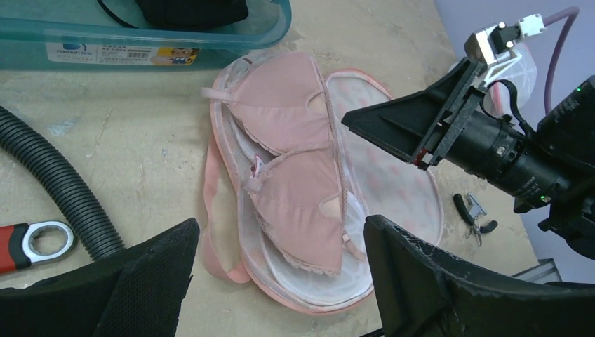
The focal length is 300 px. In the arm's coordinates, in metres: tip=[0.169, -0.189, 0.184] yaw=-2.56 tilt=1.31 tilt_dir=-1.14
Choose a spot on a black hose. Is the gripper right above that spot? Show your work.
Black hose: at (23, 143)
Going straight down, the gripper lands at: (202, 266)
Offset right in the image ≈ -0.155 m
Offset up in the image ≈ 0.079 m
Image right, in the arm's axes = (cos(yaw), sin(yaw)) = (cos(-2.56), sin(-2.56)) = (-0.836, -0.549)
Image up, in the arm's axes = (-sin(yaw), cos(yaw)) = (0.549, -0.836)
Move = offset right × image right + offset up × image up = -0.155 × (-0.836, -0.549) + 0.079 × (0.549, -0.836) = (0.173, 0.019) m
Target = tip + move = (0.169, -0.189) + (0.173, 0.019) = (0.342, -0.170) m
Length of the move = √(0.173² + 0.019²) = 0.174 m
Lined up (within 0.02 m)? 0.174 ≥ 0.02, so no
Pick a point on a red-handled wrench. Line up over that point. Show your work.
Red-handled wrench: at (19, 255)
Going straight down, the gripper lands at: (202, 266)
Offset right in the image ≈ -0.133 m
Offset up in the image ≈ -0.004 m
Image right, in the arm's axes = (cos(yaw), sin(yaw)) = (cos(-2.56), sin(-2.56)) = (-0.836, -0.549)
Image up, in the arm's axes = (-sin(yaw), cos(yaw)) = (0.549, -0.836)
Move = offset right × image right + offset up × image up = -0.133 × (-0.836, -0.549) + (-0.004) × (0.549, -0.836) = (0.109, 0.076) m
Target = tip + move = (0.169, -0.189) + (0.109, 0.076) = (0.278, -0.113) m
Length of the move = √(0.109² + 0.076²) = 0.133 m
Already lined up (within 0.02 m)? 0.133 ≥ 0.02, so no
